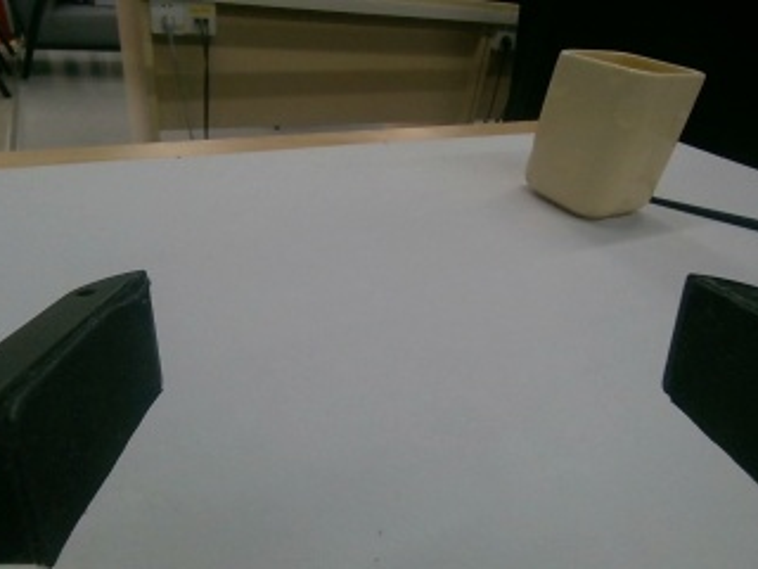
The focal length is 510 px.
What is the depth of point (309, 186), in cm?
39.6
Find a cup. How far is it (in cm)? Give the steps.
Position in the image: (621, 96)
Opposite edges: (543, 111), (671, 154)
Apparent size = √((671 - 543)² + (154 - 111)²) = 135 px
Actual size ≈ 9.9 cm
Distance from the camera = focal length × actual size / apparent size = 510 × 9.9 / 135 = 37.4 cm
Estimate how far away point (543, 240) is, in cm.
35.9
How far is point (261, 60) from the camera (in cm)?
153.0
